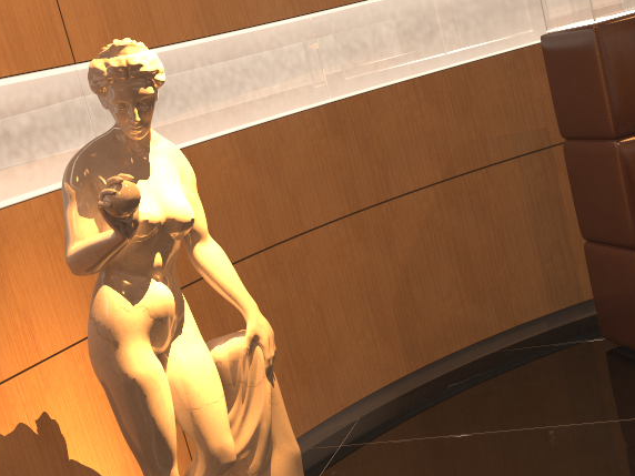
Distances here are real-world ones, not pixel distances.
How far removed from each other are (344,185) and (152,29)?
3.87 feet

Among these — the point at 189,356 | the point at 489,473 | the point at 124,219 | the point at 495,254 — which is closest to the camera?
the point at 124,219

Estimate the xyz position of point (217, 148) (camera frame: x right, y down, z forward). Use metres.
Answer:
(-0.41, -0.37, 4.03)

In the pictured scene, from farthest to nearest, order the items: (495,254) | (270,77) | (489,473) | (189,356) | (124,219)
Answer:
1. (495,254)
2. (270,77)
3. (489,473)
4. (189,356)
5. (124,219)

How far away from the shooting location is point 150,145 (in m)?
2.81

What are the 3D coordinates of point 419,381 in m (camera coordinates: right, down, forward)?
(0.50, 0.70, 4.84)

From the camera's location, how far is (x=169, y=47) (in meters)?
3.89

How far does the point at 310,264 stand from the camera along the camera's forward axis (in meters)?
4.37

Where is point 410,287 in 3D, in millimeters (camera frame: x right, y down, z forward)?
(442, 240, 4731)

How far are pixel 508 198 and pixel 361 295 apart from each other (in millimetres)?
978

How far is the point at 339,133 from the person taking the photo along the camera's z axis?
449 cm

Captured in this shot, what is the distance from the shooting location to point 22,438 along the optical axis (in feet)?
10.1

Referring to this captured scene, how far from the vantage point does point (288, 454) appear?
10.0 feet

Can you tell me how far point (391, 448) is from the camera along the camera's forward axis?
4.17 m

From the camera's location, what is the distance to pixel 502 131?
16.2 feet

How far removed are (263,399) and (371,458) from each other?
128cm

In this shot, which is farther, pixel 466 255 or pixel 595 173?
pixel 466 255

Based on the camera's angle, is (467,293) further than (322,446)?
Yes

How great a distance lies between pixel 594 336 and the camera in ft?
16.1

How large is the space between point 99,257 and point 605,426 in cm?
225

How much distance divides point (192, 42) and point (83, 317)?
1.27 metres

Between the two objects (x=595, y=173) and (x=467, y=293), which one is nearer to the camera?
(x=595, y=173)

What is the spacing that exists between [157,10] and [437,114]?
1.55 metres
